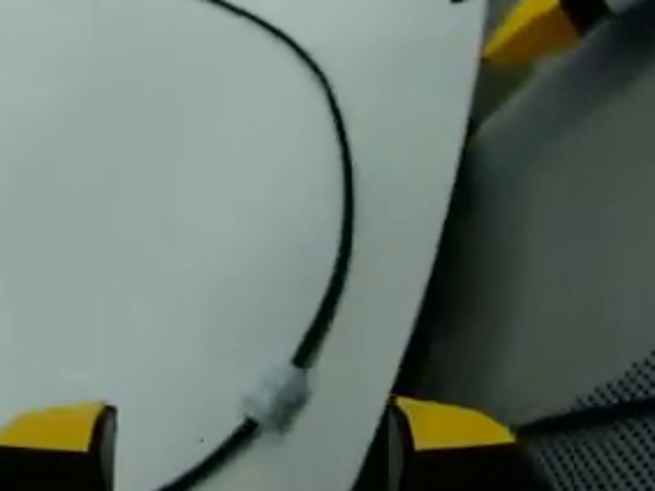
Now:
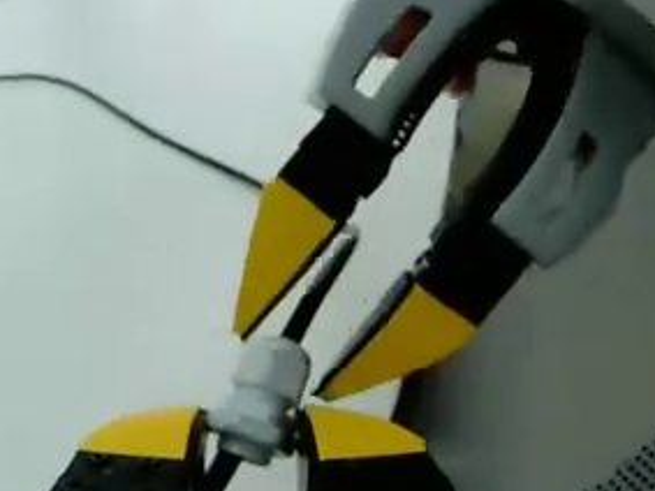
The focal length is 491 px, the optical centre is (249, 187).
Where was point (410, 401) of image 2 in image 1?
[451, 291]
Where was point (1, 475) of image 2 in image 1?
[34, 370]
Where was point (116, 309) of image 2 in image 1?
[153, 191]
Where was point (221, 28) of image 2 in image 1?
out of view
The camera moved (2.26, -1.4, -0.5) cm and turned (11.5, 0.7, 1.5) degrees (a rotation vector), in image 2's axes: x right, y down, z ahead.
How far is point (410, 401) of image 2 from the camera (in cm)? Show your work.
Same point in image 1: (451, 291)
Lens distortion: too large to triangulate
Estimated depth: about 24.3 cm
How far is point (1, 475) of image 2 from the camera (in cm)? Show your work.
Same point in image 1: (34, 370)
Lens distortion: too large to triangulate
Estimated depth: about 21.3 cm
